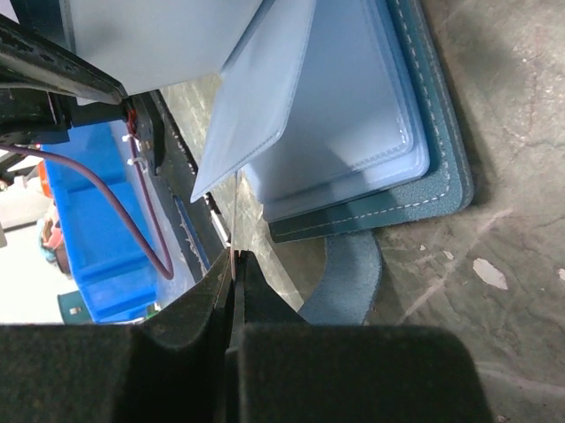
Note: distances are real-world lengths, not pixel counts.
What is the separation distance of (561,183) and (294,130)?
74mm

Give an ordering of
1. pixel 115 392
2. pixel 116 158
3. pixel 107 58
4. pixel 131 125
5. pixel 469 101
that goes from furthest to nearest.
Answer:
pixel 116 158
pixel 131 125
pixel 107 58
pixel 469 101
pixel 115 392

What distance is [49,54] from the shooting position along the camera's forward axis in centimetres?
9.6

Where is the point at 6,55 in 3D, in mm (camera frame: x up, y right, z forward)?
(39, -69, 90)

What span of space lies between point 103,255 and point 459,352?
556 millimetres

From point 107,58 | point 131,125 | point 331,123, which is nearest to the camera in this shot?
point 331,123

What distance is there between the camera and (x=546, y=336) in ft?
0.271

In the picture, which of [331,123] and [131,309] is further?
[131,309]

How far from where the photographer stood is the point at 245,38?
143mm

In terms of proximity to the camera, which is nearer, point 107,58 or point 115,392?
point 115,392

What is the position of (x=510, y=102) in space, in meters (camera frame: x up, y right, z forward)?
(0.021, 0.043, 0.076)

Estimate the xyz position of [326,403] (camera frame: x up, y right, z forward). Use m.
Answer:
(-0.015, 0.003, 0.029)

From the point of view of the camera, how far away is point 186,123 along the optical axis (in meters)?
0.266

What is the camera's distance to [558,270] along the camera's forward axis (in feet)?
0.253

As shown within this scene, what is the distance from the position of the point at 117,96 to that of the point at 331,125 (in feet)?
0.215

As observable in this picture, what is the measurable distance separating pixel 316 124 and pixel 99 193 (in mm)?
541

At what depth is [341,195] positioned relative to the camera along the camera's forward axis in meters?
0.114

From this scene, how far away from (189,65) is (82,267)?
43.6 cm

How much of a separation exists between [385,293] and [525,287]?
45mm

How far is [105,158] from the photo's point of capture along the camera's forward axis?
59.2cm

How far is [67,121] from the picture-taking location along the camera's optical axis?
344mm

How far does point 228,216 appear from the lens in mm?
238
